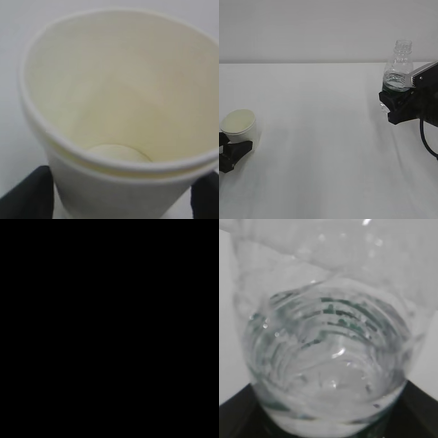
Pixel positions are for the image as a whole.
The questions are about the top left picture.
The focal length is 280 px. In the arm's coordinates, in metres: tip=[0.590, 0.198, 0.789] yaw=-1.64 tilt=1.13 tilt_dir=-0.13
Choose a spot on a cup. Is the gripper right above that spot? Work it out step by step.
Cup: pixel (134, 99)
Spot straight below the gripper: (115, 215)
Error right in the image: about 0.004 m
Error up in the image: about 0.040 m
Image right, in the arm's axes = (cos(yaw), sin(yaw)) = (cos(-1.64), sin(-1.64)) = (-0.069, -0.998)
Image up, in the arm's axes = (-sin(yaw), cos(yaw)) = (0.998, -0.069)
Move = error right * image right + error up * image up = 0.004 * (-0.069, -0.998) + 0.040 * (0.998, -0.069) = (0.040, -0.007) m
New position = tip + move = (0.590, 0.198) + (0.040, -0.007) = (0.630, 0.191) m
Length of the move = sqrt(0.040^2 + (-0.007)^2) = 0.041 m
Lined up (within 0.02 m)? 0.041 >= 0.02, so no
